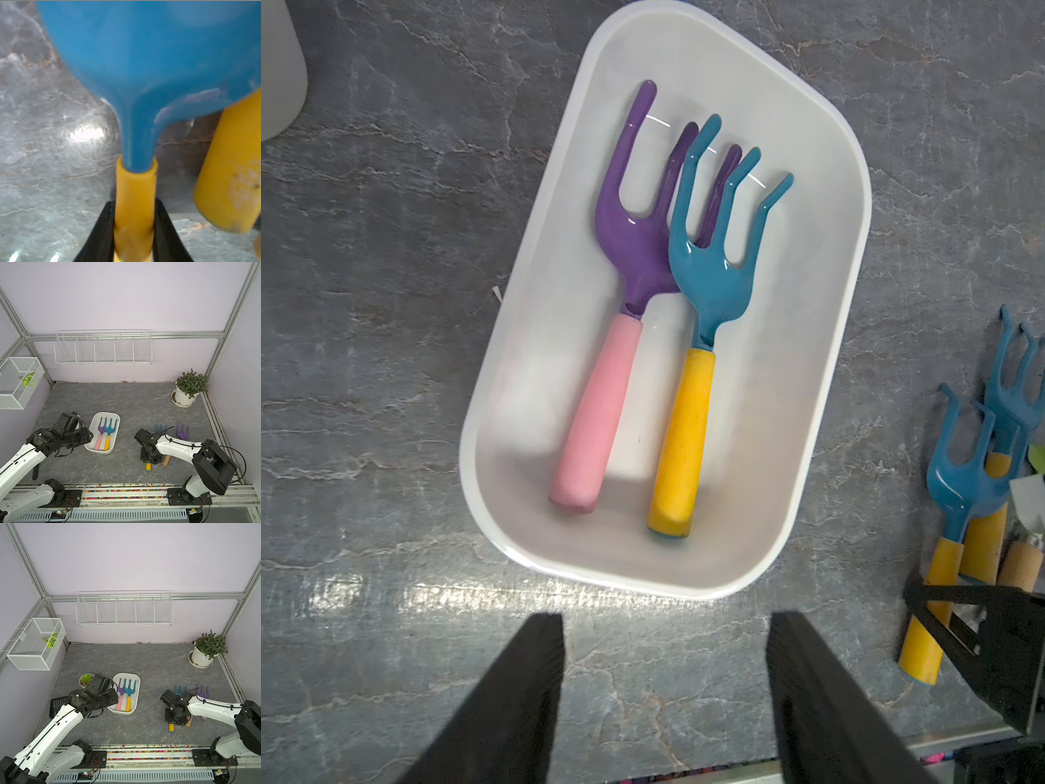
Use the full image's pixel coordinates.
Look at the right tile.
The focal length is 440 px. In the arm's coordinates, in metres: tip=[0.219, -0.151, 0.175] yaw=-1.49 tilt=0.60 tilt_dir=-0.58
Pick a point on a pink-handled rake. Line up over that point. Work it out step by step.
Pink-handled rake: at (603, 407)
Going straight down, the gripper lands at: (548, 487)
Gap right in the picture ≈ 0.028 m
Gap up in the picture ≈ 0.040 m
Picture right, in the arm's axes = (cos(yaw), sin(yaw)) = (cos(-1.49), sin(-1.49)) = (0.081, -0.997)
Picture up, in the arm's axes = (-sin(yaw), cos(yaw)) = (0.997, 0.081)
Move = gap right × picture right + gap up × picture up = 0.028 × (0.081, -0.997) + 0.040 × (0.997, 0.081) = (0.042, -0.025) m
Goal = tip + move = (0.219, -0.151) + (0.042, -0.025) = (0.261, -0.176) m
Length of the move = √(0.042² + (-0.025)²) = 0.049 m
Lined up already (within 0.02 m)? 0.049 ≥ 0.02, so no
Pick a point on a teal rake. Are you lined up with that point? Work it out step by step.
Teal rake: at (704, 272)
Going straight down, the gripper lands at: (548, 487)
Gap right in the picture ≈ 0.086 m
Gap up in the picture ≈ 0.111 m
Picture right, in the arm's axes = (cos(yaw), sin(yaw)) = (cos(-1.49), sin(-1.49)) = (0.081, -0.997)
Picture up, in the arm's axes = (-sin(yaw), cos(yaw)) = (0.997, 0.081)
Move = gap right × picture right + gap up × picture up = 0.086 × (0.081, -0.997) + 0.111 × (0.997, 0.081) = (0.118, -0.077) m
Goal = tip + move = (0.219, -0.151) + (0.118, -0.077) = (0.337, -0.228) m
Length of the move = √(0.118² + (-0.077)²) = 0.141 m
Lined up (within 0.02 m)? 0.141 ≥ 0.02, so no
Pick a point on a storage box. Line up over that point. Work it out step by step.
Storage box: at (772, 379)
Going straight down, the gripper lands at: (548, 487)
Gap right in the picture ≈ 0.128 m
Gap up in the picture ≈ 0.053 m
Picture right, in the arm's axes = (cos(yaw), sin(yaw)) = (cos(-1.49), sin(-1.49)) = (0.081, -0.997)
Picture up, in the arm's axes = (-sin(yaw), cos(yaw)) = (0.997, 0.081)
Move = gap right × picture right + gap up × picture up = 0.128 × (0.081, -0.997) + 0.053 × (0.997, 0.081) = (0.063, -0.123) m
Goal = tip + move = (0.219, -0.151) + (0.063, -0.123) = (0.282, -0.274) m
Length of the move = √(0.063² + (-0.123)²) = 0.138 m
Lined up already (within 0.02 m)? 0.138 ≥ 0.02, so no
